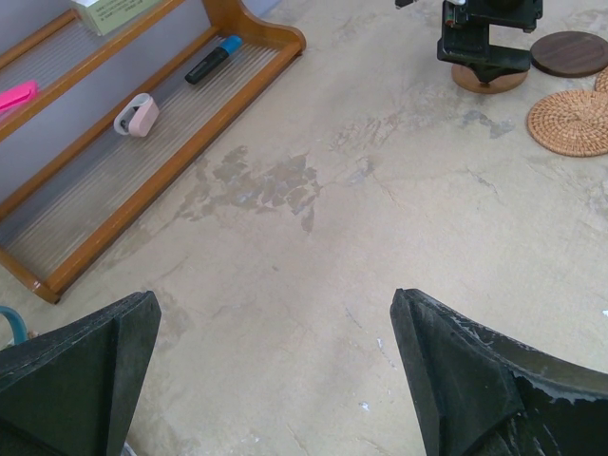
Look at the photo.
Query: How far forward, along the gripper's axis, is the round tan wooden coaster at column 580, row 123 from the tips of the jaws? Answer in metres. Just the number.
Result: 0.297
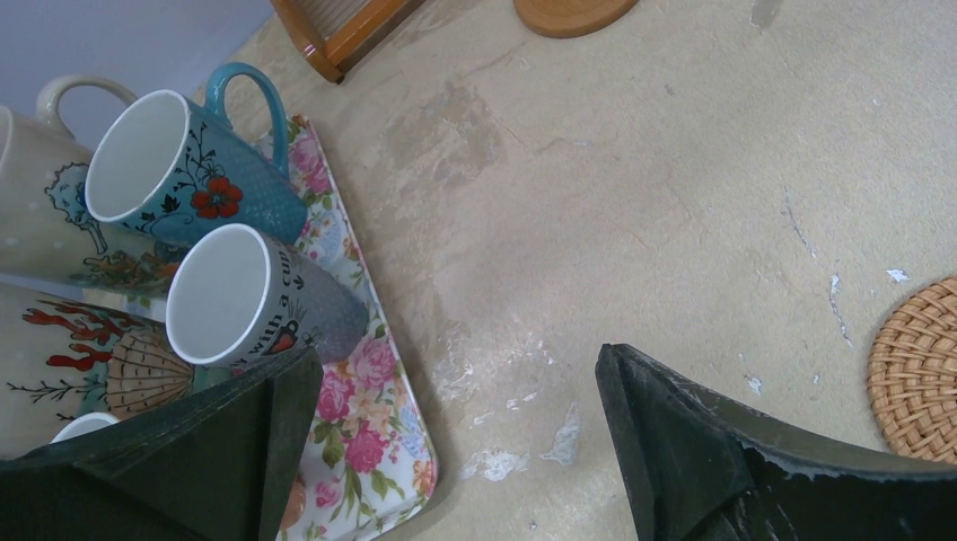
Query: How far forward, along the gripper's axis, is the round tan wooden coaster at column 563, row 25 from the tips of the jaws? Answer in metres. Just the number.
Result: 0.227
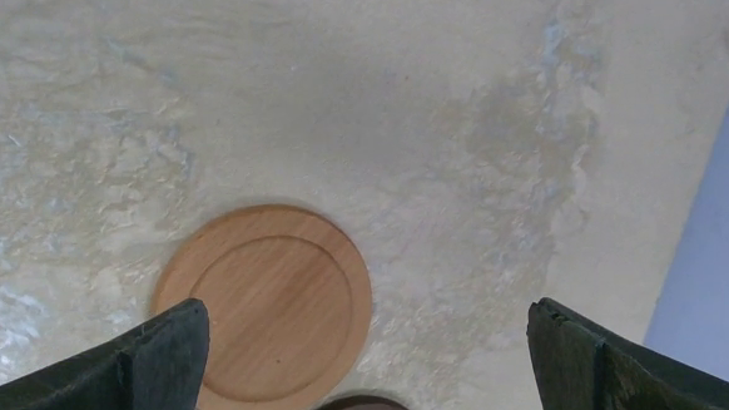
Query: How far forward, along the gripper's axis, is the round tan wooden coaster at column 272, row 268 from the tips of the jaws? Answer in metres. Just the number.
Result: 0.046
